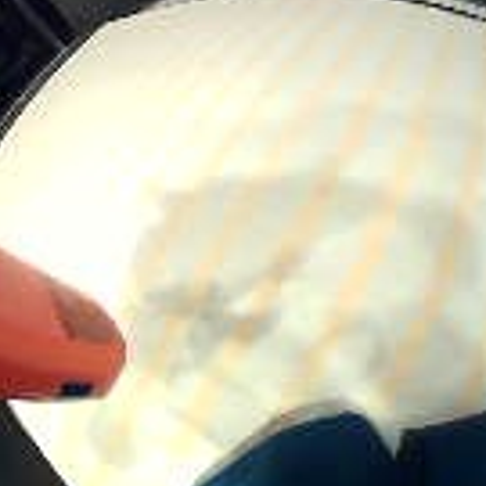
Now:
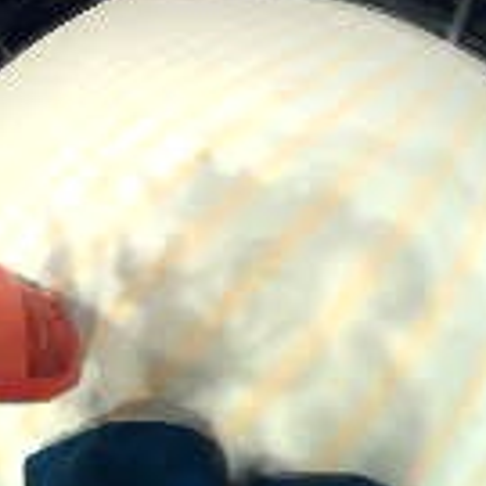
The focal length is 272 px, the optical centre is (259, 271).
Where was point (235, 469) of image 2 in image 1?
[390, 439]
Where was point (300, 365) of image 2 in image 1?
[421, 333]
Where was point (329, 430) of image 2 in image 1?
[458, 381]
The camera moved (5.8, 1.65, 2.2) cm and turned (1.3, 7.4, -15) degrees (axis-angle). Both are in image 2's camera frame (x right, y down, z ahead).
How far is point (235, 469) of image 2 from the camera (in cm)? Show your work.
In image 1: (390, 439)
Lens distortion: too large to triangulate
Depth ~ 16.3 cm
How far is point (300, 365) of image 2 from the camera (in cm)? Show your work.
In image 1: (421, 333)
Lens distortion: too large to triangulate
Depth ~ 19.0 cm
